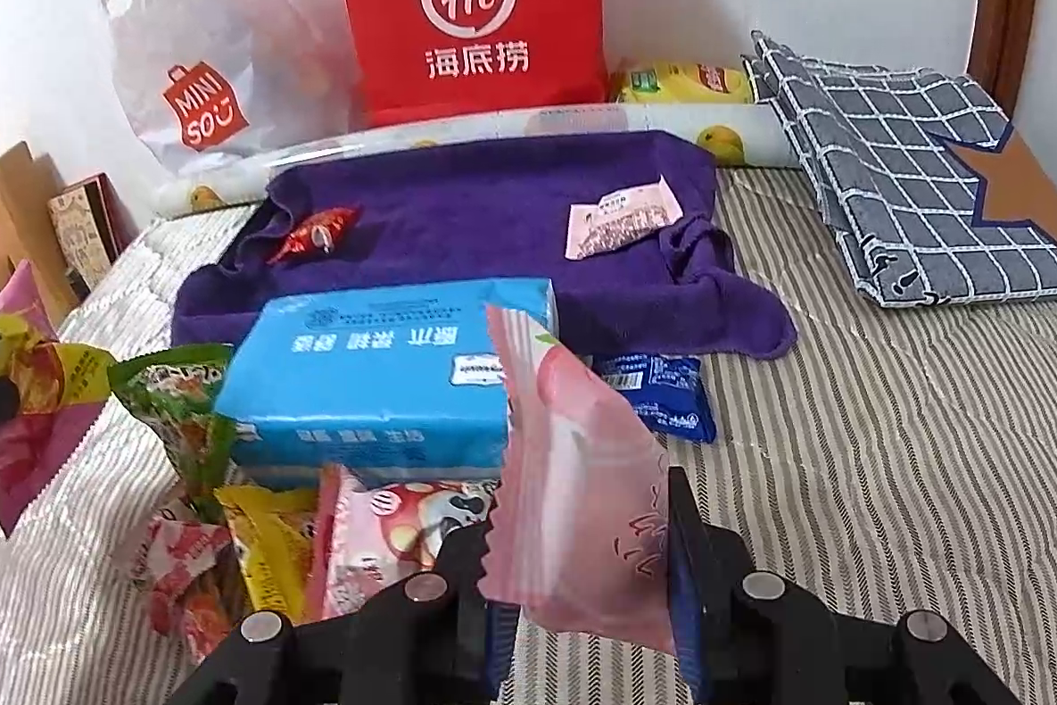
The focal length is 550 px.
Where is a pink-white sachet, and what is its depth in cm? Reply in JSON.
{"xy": [623, 212], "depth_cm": 34.9}
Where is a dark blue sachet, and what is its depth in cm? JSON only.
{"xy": [659, 394], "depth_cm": 25.1}
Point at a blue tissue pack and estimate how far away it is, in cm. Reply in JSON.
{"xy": [386, 375], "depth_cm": 21.0}
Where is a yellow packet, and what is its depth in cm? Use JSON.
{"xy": [272, 544], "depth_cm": 16.3}
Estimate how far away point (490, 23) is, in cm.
40.6
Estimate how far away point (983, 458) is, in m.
0.231
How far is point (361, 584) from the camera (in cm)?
15.8
